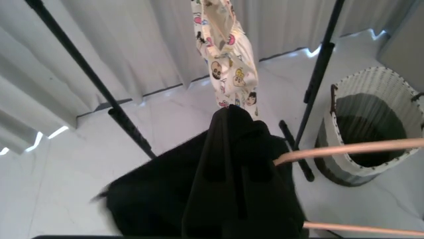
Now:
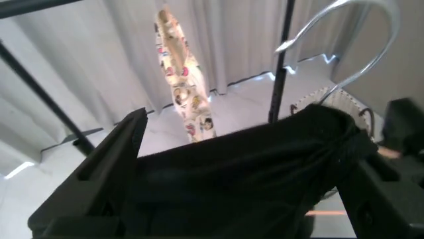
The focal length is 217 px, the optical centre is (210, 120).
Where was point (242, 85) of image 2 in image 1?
[274, 61]
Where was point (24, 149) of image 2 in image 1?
[62, 115]
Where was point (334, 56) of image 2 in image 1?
[383, 32]
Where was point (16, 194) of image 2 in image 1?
[56, 154]
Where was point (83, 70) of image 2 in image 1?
[115, 39]
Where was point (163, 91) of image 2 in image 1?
[192, 65]
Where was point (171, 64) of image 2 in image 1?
[210, 34]
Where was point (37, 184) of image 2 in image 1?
[74, 148]
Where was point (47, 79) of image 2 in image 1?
[81, 48]
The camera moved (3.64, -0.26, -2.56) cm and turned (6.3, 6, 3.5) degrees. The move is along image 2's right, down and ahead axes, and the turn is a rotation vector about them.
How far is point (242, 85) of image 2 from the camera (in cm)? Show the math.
Match in image 1: (274, 61)
Lens distortion: small
With the camera's turn undone = (274, 61) rotated by (-6.3, -6, -3.5) degrees = (246, 84)
Shift in x = 246 - 242 = 4 px, too small to triangulate
Estimated depth ≈ 179.6 cm
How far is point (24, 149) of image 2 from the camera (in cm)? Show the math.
Match in image 1: (62, 115)
Lens distortion: small
With the camera's turn undone = (62, 115) rotated by (-6.3, -6, -3.5) degrees = (26, 150)
Shift in x = 26 - 24 = 2 px, too small to triangulate
Estimated depth ≈ 141.5 cm
